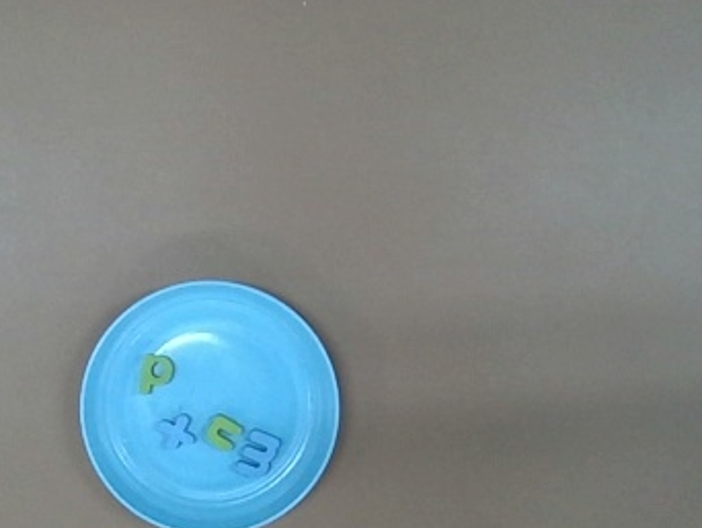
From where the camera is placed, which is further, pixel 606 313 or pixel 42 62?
pixel 606 313

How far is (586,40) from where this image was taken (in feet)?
2.19

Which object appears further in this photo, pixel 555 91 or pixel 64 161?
pixel 555 91

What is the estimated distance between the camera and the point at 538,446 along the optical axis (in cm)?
66.1

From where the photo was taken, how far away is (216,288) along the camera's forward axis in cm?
60.1

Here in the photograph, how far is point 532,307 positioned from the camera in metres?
0.66

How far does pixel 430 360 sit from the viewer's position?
0.65 m

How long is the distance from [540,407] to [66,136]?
436 mm

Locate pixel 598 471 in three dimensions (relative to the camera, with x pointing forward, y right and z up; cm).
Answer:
(66.9, 19.9, -16.9)

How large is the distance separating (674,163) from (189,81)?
0.39 metres

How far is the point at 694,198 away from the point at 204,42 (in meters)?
0.41

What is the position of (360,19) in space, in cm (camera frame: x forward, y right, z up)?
(64.2, 0.5, 19.1)

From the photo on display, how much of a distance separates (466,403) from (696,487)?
20.4 cm

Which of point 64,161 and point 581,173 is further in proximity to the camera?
point 581,173

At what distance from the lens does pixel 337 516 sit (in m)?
0.64

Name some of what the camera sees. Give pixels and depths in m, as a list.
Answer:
- blue plate (290, 356): 0.624 m

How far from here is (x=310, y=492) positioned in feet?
2.08

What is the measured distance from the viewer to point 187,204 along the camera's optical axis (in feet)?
2.04
